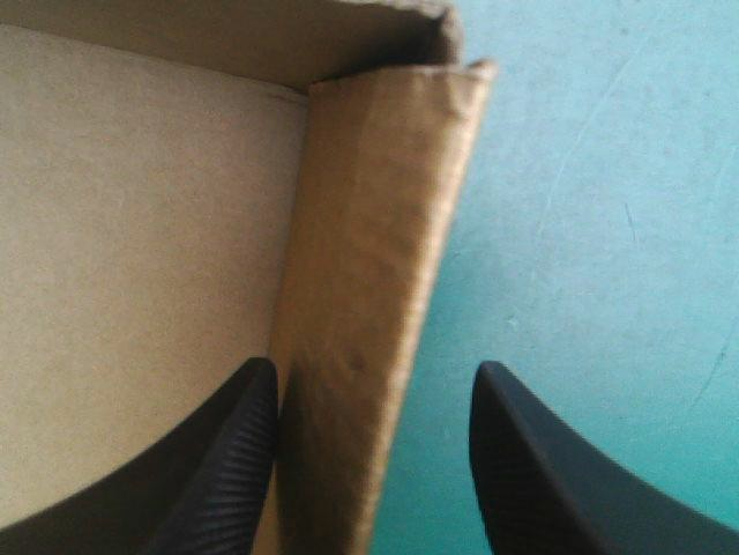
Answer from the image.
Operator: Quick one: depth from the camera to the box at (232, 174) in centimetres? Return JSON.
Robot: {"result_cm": 15.9}
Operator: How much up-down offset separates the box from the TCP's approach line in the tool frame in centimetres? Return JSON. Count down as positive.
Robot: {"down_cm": -3.7}
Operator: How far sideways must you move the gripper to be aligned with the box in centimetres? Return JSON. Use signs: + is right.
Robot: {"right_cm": -3.9}
